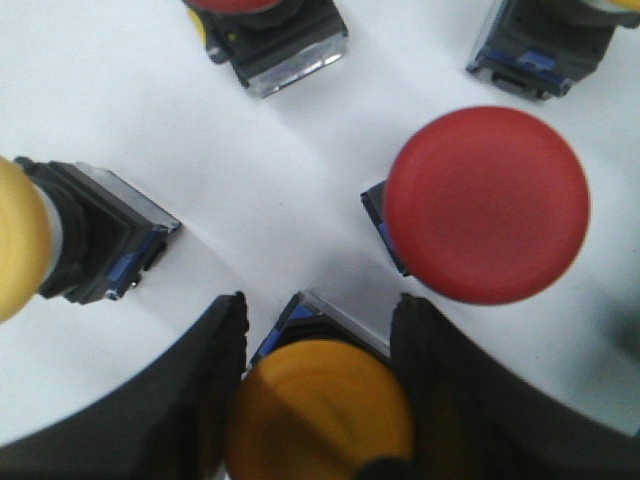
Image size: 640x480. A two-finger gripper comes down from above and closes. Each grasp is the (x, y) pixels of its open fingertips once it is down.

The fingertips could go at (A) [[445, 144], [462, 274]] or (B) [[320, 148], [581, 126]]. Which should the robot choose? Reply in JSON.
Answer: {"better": "B", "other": "too_narrow"}

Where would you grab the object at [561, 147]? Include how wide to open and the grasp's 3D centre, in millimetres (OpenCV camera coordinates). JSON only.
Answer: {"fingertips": [[439, 85], [468, 334]], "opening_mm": 61, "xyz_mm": [33, -2, 121]}

